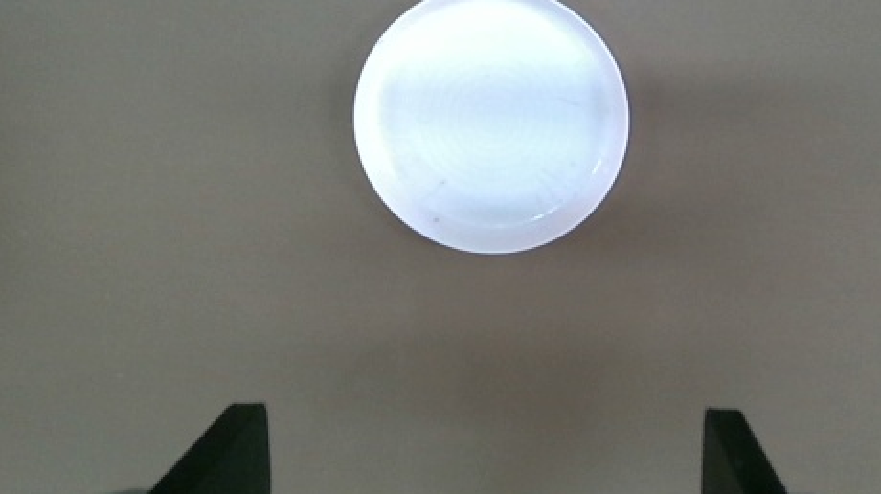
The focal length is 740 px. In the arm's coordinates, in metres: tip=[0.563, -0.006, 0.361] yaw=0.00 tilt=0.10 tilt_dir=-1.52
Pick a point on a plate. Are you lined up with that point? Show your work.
Plate: pixel (491, 110)
Spot straight below the gripper: (517, 131)
Error right in the image ≈ -0.018 m
Error up in the image ≈ 0.015 m
Image right, in the arm's axes = (cos(yaw), sin(yaw)) = (cos(0.00), sin(0.00)) = (1.000, 0.000)
Image up, in the arm's axes = (-sin(yaw), cos(yaw)) = (0.000, 1.000)
Move = error right × image right + error up × image up = -0.018 × (1.000, 0.000) + 0.015 × (0.000, 1.000) = (-0.018, 0.015) m
Goal = tip + move = (0.563, -0.006) + (-0.018, 0.015) = (0.545, 0.009) m
Distance to move = √((-0.018)² + 0.015²) = 0.023 m
Lined up (within 0.02 m)? 0.023 ≥ 0.02, so no
